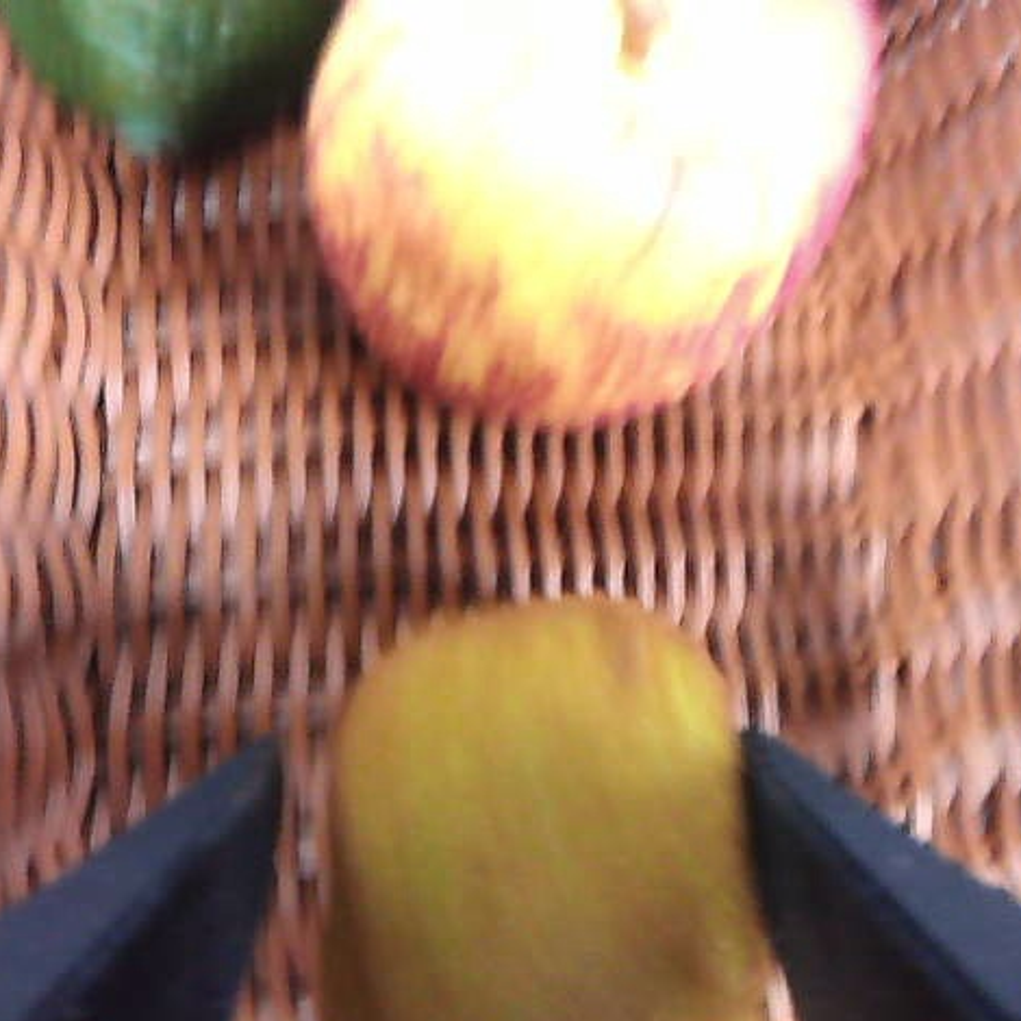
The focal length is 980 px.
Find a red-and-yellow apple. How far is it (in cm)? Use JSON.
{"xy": [587, 196], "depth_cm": 10.5}
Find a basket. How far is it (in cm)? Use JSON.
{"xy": [66, 563], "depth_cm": 14.5}
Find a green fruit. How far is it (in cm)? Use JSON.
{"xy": [159, 66], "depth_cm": 13.5}
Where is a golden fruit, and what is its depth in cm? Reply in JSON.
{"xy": [541, 837], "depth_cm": 10.5}
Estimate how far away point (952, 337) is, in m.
0.16
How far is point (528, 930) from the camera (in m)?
0.10
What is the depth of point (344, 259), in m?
0.12
